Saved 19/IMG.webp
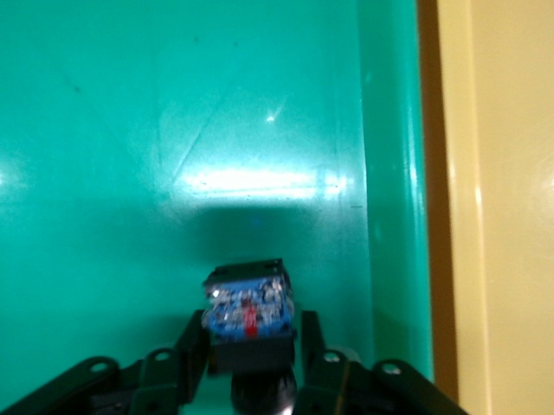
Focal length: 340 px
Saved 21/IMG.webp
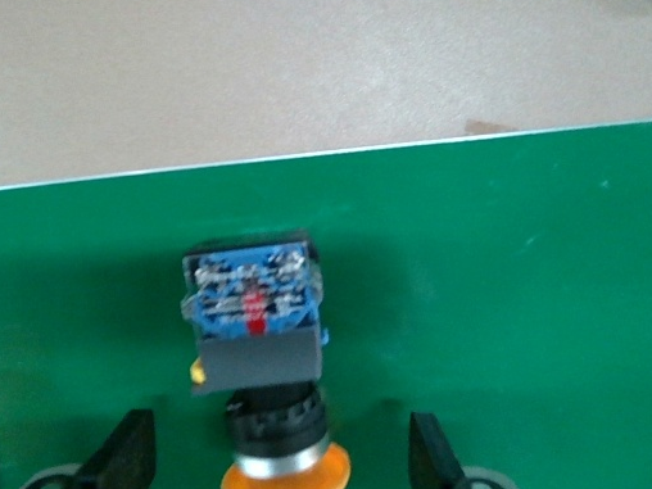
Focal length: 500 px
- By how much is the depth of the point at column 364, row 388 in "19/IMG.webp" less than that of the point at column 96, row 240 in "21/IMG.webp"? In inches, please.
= 1.9
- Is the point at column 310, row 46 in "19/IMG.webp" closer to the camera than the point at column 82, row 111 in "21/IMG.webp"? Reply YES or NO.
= YES.
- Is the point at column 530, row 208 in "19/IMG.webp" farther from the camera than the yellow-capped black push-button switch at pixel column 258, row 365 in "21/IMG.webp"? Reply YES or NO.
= YES.
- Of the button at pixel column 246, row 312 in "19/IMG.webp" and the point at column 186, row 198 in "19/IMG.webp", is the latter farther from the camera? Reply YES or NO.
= YES.
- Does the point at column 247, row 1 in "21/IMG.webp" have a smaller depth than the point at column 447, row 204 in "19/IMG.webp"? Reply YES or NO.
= NO.
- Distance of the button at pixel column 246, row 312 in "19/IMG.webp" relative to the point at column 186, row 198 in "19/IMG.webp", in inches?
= 2.7
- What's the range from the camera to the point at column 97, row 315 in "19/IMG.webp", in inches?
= 6.8
